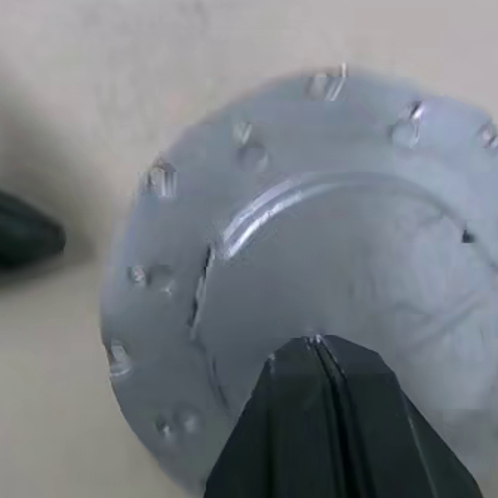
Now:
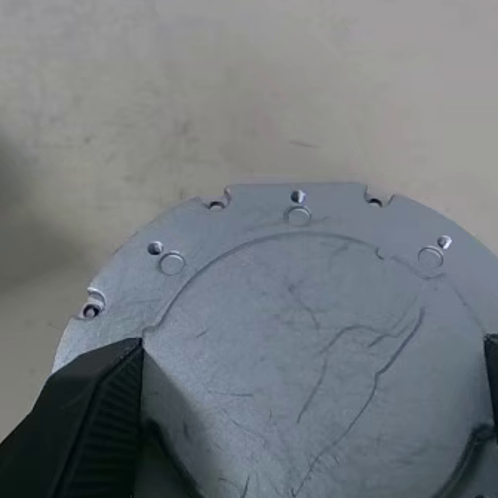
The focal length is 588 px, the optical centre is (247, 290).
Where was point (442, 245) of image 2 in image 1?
moved
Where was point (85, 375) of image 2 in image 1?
on the gripper
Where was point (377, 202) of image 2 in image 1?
moved
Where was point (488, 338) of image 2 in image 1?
on the gripper
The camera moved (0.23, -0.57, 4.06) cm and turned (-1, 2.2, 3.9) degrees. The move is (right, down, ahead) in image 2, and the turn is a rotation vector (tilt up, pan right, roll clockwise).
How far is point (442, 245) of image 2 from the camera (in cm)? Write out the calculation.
Same point in image 1: it moved, so can't triangulate
Depth ≈ 11.0 cm
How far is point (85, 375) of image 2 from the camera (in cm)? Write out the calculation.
Same point in image 1: it moves with the camera, so can't triangulate
Depth ≈ 7.9 cm
